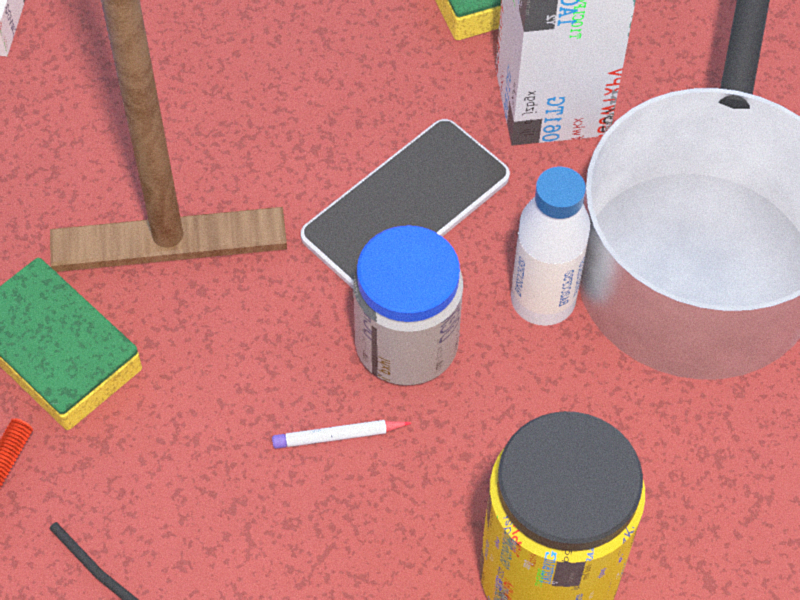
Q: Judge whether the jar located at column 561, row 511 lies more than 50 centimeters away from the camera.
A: yes
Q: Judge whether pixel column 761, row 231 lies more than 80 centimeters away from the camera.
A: yes
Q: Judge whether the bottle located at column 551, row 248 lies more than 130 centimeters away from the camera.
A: no
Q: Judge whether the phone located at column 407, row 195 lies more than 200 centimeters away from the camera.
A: no
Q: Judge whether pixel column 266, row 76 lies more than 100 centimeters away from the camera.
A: yes
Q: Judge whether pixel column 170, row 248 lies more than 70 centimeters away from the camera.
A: yes
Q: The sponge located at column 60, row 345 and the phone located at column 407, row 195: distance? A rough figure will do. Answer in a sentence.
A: The distance from the sponge located at column 60, row 345 to the phone located at column 407, row 195 is 26 centimeters.
